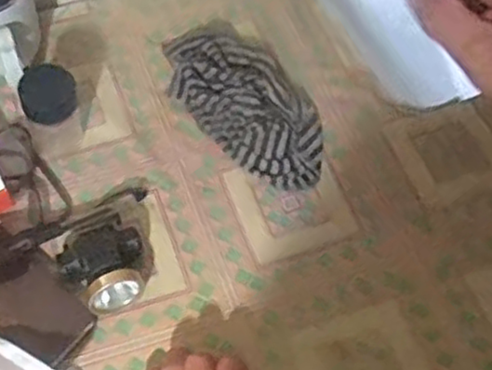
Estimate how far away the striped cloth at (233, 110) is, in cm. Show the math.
Edge pixels: (170, 41), (315, 185)
Actual size ~ 19.3 cm
Apparent size = sqrt((315 - 170)**2 + (185 - 41)**2) = 204 px
Focal length ~ 710 px
Depth = focal length * actual size / apparent size = 710 * 19.3 / 204 = 67.2 cm
